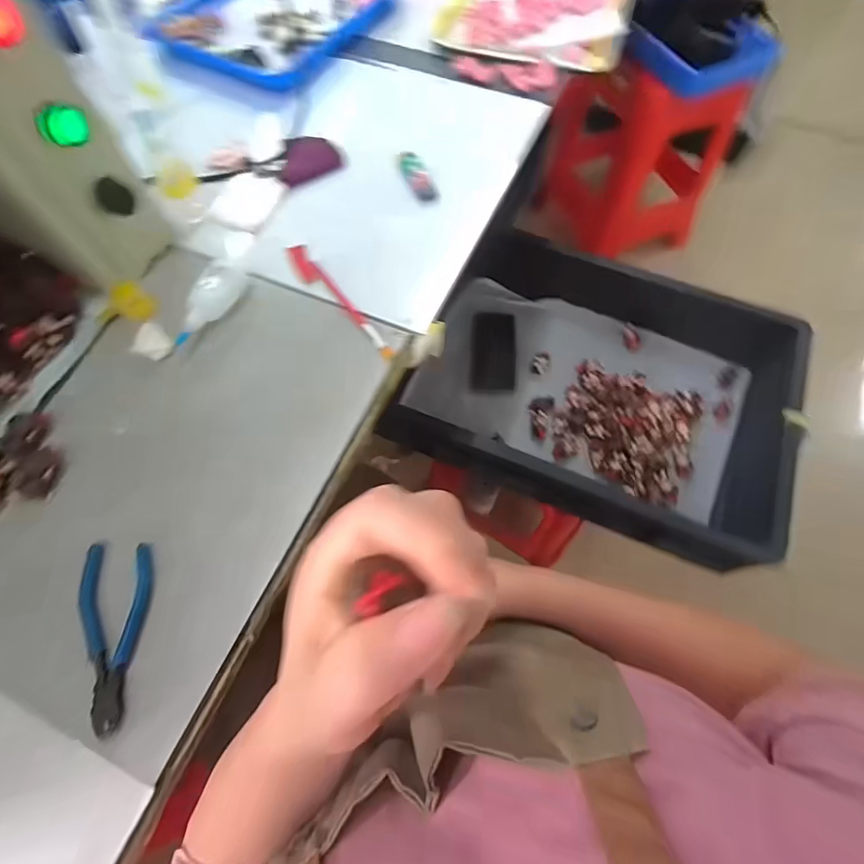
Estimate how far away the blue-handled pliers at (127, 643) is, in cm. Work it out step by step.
Edge pixels: (104, 544), (99, 737)
Physical size across the view ~ 14.5 cm
Apparent size = sqrt((104 - 99)**2 + (737 - 544)**2) = 193 px
Focal length ~ 450 px
Depth = focal length * physical size / apparent size = 450 * 14.5 / 193 = 33.8 cm
